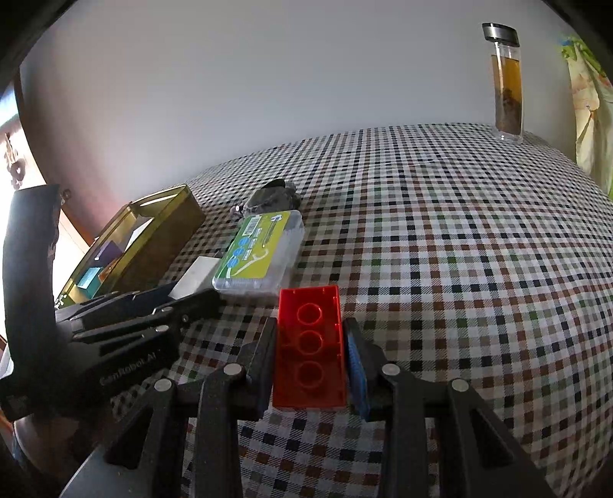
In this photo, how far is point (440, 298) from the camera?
0.407ft

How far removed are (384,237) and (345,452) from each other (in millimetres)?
145

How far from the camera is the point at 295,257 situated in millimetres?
169

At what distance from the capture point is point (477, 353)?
0.094 m

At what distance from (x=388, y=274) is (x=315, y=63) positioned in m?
0.394

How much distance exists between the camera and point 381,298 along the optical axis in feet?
0.450

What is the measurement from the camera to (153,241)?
20.9 centimetres

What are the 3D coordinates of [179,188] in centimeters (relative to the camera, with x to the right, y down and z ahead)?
(-16.9, -9.8, 26.3)

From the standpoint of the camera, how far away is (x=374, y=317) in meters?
0.130

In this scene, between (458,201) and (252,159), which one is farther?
(252,159)

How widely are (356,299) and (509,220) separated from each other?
15.4cm

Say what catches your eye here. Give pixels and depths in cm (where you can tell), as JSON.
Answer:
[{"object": "wooden door", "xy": [12, 160]}, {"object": "table", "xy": [460, 237], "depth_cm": 15.0}]

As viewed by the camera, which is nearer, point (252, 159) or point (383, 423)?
point (383, 423)

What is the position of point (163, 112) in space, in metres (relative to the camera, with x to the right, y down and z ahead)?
(-0.343, -0.355, 0.389)

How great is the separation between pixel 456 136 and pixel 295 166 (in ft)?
0.878

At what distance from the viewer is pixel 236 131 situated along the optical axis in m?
0.423

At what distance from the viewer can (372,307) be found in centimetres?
13.5
